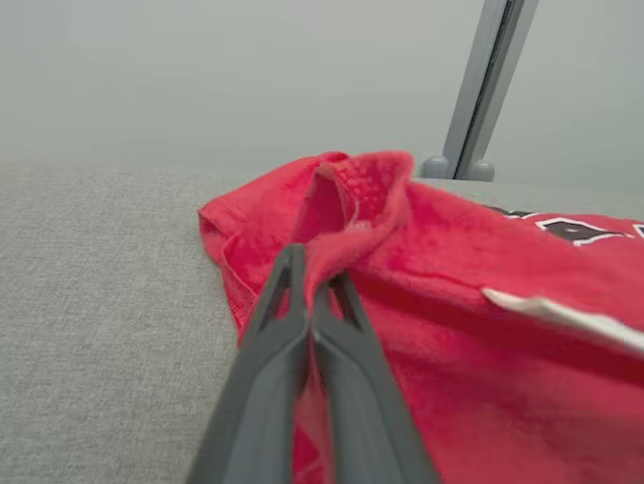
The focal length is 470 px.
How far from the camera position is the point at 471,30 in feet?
1.944

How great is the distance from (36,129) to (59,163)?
14.17 inches

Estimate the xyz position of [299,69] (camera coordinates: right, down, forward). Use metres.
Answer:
(-0.031, -0.229, 0.610)

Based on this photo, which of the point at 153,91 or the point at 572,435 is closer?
the point at 572,435

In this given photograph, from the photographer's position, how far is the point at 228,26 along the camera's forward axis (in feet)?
1.879

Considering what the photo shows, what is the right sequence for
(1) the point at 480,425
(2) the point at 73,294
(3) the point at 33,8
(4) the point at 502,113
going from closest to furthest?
1. (1) the point at 480,425
2. (2) the point at 73,294
3. (3) the point at 33,8
4. (4) the point at 502,113

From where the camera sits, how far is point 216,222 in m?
0.257

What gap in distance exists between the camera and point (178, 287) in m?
0.235

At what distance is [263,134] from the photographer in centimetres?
66.4

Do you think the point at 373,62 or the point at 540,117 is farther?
the point at 540,117

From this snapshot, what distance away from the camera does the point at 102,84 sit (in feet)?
1.997

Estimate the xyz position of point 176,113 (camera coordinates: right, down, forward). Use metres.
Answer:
(-0.203, -0.178, 0.639)

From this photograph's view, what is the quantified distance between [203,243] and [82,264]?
0.209ft

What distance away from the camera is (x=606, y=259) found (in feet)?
0.632

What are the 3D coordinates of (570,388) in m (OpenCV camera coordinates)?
(0.089, 0.053, 0.169)

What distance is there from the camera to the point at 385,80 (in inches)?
24.67

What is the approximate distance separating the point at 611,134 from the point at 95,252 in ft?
2.369

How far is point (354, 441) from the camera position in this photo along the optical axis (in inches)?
2.48

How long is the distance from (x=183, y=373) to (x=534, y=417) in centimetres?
13.6

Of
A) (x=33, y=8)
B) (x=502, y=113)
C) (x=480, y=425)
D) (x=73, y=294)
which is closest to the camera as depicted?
(x=480, y=425)

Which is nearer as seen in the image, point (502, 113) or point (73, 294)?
point (73, 294)

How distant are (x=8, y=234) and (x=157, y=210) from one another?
0.084 m

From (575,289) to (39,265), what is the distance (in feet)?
0.830
